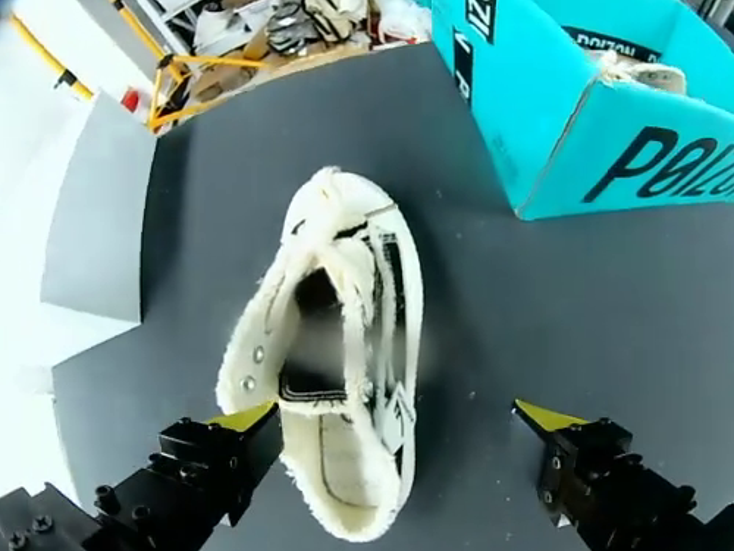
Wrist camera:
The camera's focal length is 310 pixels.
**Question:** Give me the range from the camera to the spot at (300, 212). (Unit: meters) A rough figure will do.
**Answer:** 0.20 meters.

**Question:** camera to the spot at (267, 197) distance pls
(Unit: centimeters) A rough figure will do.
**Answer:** 29 centimeters.

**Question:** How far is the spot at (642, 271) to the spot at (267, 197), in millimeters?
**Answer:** 359 millimeters.

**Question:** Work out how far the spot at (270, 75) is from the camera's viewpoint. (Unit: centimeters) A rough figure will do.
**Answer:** 143 centimeters.

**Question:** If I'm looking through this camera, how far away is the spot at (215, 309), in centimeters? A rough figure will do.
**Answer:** 27 centimeters.

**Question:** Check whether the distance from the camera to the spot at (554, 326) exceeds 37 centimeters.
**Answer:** No.

